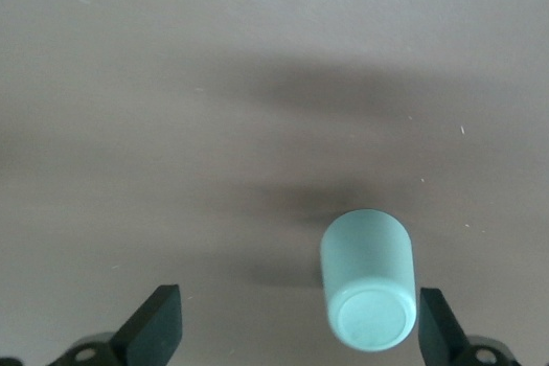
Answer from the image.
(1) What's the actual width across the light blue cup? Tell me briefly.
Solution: 2.5 inches, roughly.
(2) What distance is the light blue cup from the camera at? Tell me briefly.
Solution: Maybe 11.2 inches.
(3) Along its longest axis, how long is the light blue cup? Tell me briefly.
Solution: Approximately 3.9 inches.
